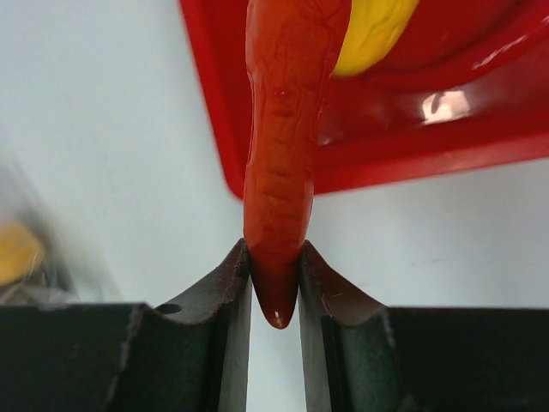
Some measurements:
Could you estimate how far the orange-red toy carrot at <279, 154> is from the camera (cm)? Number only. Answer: 11.8
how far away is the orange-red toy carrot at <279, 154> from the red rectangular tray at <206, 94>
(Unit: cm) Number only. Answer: 11.2
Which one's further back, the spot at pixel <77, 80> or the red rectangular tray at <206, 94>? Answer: spot at pixel <77, 80>
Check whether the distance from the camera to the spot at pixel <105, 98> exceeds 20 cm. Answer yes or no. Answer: Yes
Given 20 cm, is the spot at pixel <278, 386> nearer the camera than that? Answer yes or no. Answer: No
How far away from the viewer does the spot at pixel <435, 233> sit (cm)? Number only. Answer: 27.7
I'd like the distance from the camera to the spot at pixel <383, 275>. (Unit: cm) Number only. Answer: 29.7
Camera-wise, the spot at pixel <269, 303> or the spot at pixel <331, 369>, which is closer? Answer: spot at pixel <331, 369>
